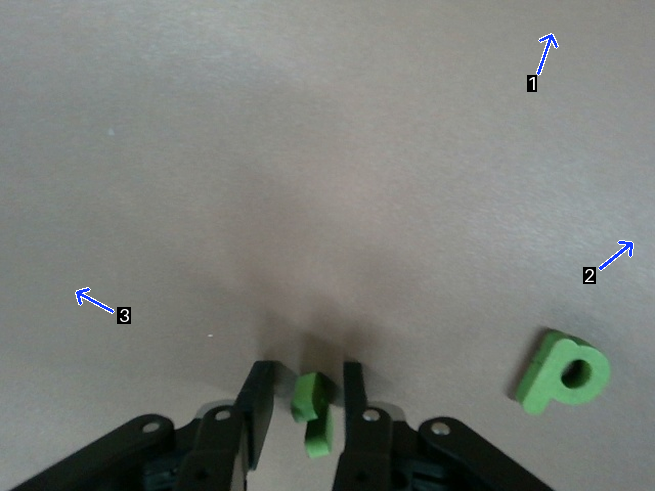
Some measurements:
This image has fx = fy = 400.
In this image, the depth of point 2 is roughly 140 mm.
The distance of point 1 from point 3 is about 194 mm.
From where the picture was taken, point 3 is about 155 mm away.
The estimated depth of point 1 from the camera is 128 mm.
